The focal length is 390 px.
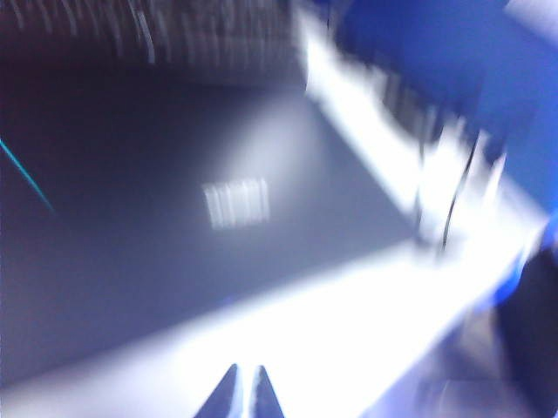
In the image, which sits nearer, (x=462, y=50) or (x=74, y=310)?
(x=74, y=310)

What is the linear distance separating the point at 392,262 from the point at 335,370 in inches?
5.55

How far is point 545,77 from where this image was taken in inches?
23.53

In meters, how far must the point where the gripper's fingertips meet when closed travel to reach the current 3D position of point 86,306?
0.131

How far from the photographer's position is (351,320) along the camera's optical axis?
1.083 ft

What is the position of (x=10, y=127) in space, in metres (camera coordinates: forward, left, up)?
(0.239, 0.167, 0.050)

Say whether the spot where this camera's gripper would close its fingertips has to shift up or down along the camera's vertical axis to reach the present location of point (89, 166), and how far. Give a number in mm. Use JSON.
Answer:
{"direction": "up", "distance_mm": 65}

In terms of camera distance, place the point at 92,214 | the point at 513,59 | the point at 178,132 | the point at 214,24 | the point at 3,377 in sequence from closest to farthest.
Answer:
the point at 3,377, the point at 92,214, the point at 178,132, the point at 214,24, the point at 513,59

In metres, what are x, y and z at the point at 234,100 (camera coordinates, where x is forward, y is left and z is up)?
(0.363, 0.048, 0.100)

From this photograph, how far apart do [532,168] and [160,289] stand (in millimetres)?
634

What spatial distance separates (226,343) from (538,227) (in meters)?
0.563

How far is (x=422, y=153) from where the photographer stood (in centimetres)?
49.0

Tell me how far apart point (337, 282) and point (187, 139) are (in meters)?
0.175

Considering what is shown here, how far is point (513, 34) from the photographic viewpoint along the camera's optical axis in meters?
0.616

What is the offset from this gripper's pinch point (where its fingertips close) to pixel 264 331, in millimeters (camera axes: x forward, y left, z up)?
(193, 7, -50)

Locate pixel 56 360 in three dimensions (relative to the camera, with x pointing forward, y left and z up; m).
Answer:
(0.172, 0.100, -0.065)

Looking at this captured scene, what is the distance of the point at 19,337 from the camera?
172 mm

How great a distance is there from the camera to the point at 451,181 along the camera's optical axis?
49.3 centimetres

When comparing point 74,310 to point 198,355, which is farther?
point 198,355

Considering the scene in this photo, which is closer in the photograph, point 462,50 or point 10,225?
point 10,225

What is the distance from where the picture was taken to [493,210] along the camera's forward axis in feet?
1.861

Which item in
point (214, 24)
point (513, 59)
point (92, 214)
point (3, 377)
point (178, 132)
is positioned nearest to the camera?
point (3, 377)

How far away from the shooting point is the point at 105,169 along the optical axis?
25.0 cm

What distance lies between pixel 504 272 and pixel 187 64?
43.8 cm

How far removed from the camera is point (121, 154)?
26.4cm

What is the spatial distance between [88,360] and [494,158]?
628 mm

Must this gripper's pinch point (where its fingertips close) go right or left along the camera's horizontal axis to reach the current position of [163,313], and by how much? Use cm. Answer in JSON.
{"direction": "left", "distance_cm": 5.5}
